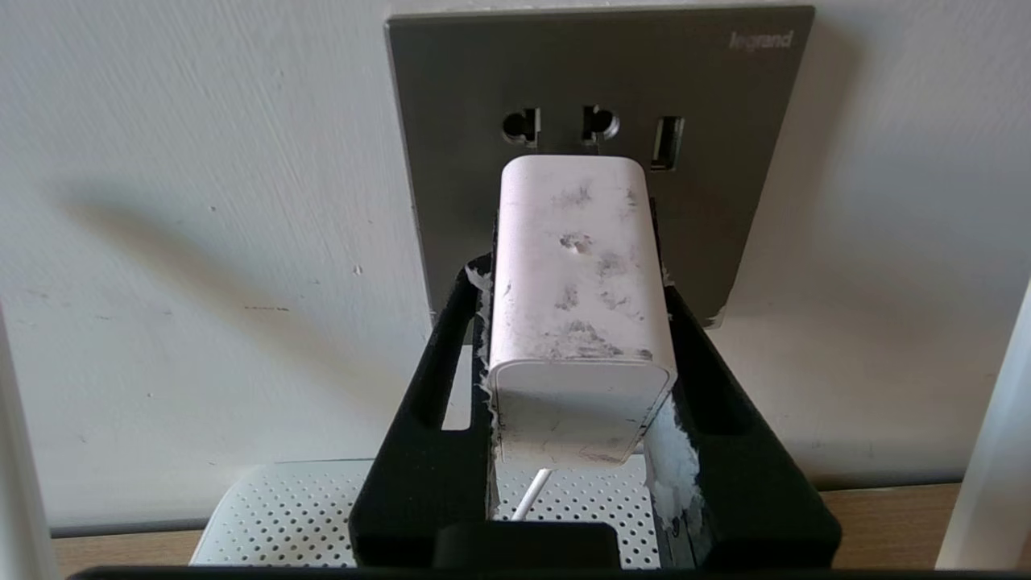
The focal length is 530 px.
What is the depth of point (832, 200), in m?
0.140
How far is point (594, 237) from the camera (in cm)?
9.6
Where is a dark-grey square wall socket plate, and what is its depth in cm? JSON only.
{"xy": [696, 65], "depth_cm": 10.9}
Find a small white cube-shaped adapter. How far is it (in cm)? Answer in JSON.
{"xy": [581, 377], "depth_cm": 8.7}
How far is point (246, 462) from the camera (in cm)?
20.4
